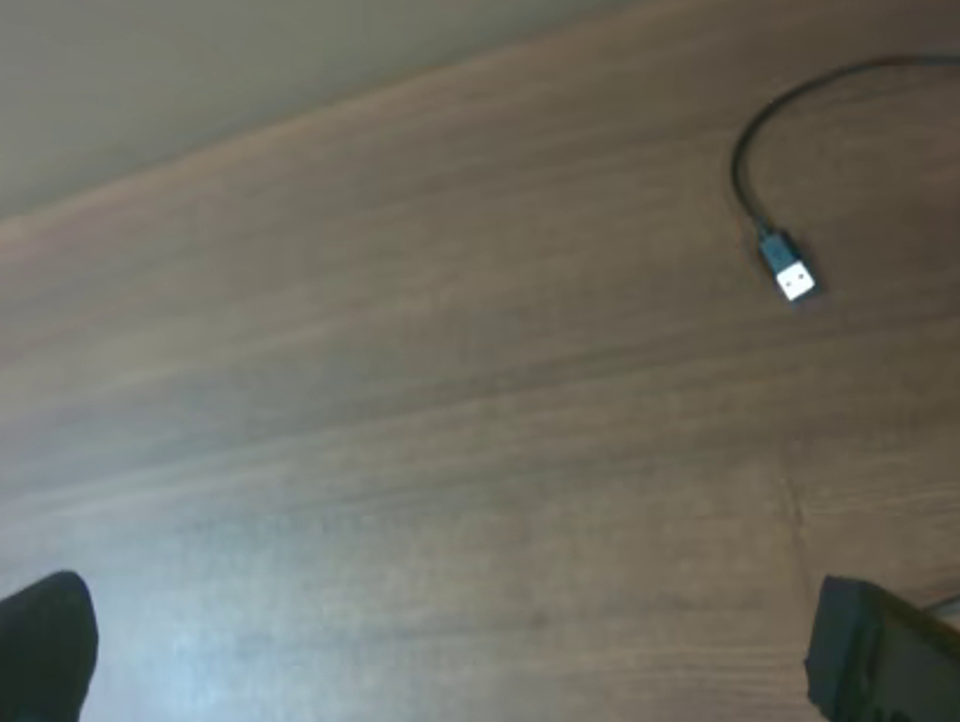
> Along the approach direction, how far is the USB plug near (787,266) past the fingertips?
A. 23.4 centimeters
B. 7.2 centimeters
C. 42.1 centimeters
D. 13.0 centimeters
A
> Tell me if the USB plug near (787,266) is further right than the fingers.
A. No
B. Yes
B
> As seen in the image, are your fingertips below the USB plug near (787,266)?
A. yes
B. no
A
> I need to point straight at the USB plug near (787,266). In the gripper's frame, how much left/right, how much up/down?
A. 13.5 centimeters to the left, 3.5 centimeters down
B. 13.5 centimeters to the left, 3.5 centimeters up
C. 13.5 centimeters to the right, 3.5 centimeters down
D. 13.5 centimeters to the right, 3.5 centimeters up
C
